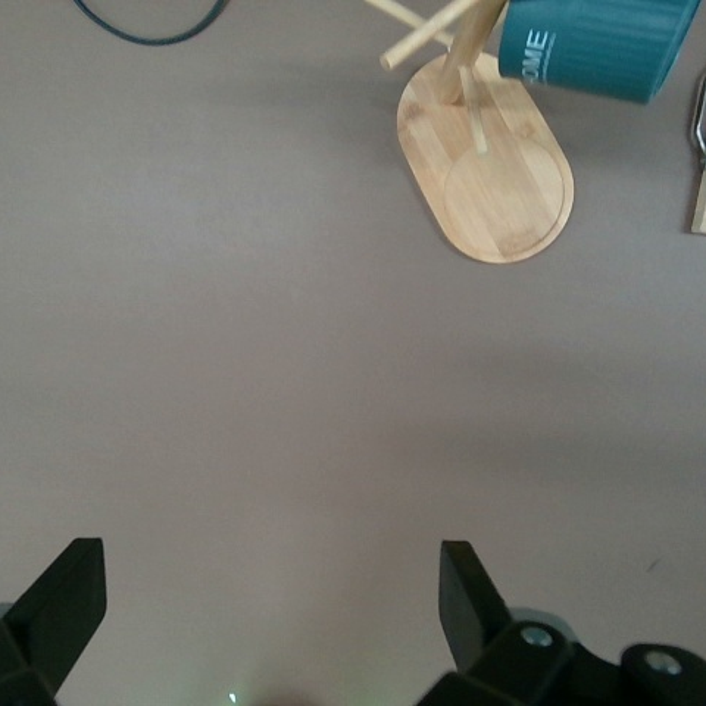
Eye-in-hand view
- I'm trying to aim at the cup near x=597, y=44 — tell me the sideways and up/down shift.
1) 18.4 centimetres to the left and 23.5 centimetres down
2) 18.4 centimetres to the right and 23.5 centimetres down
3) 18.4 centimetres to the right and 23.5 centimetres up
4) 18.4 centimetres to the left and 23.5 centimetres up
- 3) 18.4 centimetres to the right and 23.5 centimetres up
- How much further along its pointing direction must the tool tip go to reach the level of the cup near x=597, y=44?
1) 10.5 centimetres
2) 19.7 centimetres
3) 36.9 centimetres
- 2) 19.7 centimetres
